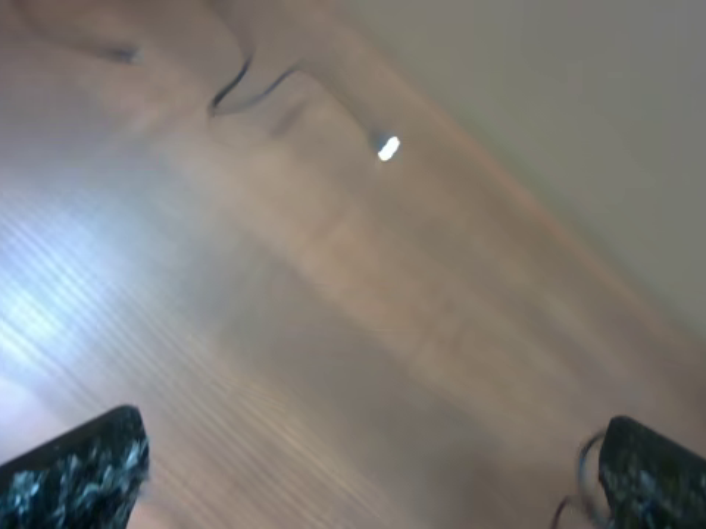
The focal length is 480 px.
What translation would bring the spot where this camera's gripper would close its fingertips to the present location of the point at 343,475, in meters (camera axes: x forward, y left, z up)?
(0.344, 0.013, -0.161)

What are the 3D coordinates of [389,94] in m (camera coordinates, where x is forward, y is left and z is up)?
(0.681, -0.053, 0.243)

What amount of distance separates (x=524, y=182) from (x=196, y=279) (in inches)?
20.14

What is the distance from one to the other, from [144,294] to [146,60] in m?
0.276

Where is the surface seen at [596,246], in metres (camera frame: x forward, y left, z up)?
(0.736, -0.388, 0.029)

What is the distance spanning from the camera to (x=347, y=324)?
19.90 inches

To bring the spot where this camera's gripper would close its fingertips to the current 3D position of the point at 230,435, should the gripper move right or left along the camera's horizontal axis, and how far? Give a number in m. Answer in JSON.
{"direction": "left", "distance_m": 0.110}

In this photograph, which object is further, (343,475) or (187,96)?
(187,96)

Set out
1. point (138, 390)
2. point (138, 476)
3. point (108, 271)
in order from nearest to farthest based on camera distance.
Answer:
point (138, 476), point (138, 390), point (108, 271)

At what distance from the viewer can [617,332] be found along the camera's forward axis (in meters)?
0.673

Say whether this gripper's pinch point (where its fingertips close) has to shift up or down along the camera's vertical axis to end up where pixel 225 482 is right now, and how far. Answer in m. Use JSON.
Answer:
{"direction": "down", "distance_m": 0.147}

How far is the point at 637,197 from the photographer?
0.658 metres

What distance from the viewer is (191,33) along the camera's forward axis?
1.912ft

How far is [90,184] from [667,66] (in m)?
0.641

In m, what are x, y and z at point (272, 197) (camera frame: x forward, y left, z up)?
(0.533, 0.087, 0.074)

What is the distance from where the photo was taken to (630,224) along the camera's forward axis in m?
0.690

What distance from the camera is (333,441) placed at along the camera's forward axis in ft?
1.471

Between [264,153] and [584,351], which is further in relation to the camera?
[584,351]

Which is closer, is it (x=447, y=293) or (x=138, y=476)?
(x=138, y=476)

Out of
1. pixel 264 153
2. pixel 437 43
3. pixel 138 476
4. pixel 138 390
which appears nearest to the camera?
pixel 138 476

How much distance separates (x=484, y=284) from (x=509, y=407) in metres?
0.155

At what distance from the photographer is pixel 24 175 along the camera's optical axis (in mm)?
438

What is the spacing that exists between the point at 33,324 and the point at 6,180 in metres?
0.135

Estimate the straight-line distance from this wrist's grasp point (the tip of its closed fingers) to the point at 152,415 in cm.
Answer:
36.0

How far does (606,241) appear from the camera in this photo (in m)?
0.729

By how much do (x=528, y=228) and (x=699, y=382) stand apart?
36.6 cm

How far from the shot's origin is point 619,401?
619 mm
